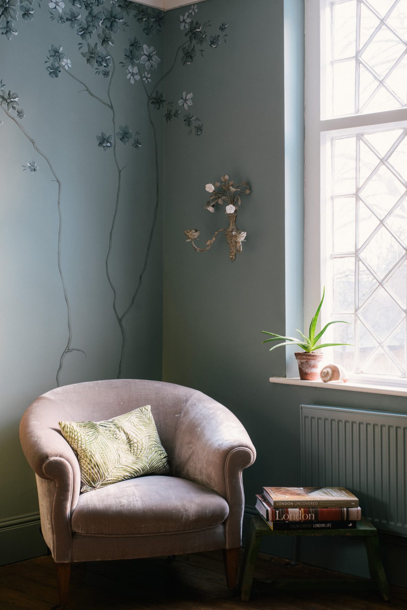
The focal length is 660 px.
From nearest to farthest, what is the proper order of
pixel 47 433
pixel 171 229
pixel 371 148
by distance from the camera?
pixel 47 433
pixel 371 148
pixel 171 229

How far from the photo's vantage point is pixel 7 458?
9.45ft

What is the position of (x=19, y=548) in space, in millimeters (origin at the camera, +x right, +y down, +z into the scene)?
(-807, 1067, 2910)

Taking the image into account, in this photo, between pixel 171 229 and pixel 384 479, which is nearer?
pixel 384 479

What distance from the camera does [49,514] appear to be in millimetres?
2337

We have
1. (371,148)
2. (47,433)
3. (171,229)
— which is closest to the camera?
(47,433)

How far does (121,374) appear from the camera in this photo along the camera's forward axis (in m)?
3.32

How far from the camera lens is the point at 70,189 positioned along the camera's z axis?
3084mm

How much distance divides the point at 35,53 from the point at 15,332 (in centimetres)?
125

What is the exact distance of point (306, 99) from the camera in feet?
10.0

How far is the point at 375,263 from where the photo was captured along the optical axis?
9.52 feet

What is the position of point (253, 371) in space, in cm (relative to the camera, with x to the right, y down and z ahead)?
(24, 31, 310)

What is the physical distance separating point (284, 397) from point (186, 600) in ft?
3.10

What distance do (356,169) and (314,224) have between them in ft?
1.01

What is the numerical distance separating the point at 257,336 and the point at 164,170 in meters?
1.04

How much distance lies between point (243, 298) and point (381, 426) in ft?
2.90

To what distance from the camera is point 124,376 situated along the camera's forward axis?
3327 mm

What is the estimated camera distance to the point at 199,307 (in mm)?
3311

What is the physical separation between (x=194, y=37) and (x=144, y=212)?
909 mm

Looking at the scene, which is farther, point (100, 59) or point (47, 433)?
point (100, 59)

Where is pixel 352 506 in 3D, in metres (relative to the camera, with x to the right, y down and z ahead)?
(0.56, 0.76, 2.50)

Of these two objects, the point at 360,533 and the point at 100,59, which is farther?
the point at 100,59

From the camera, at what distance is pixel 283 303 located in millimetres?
2981
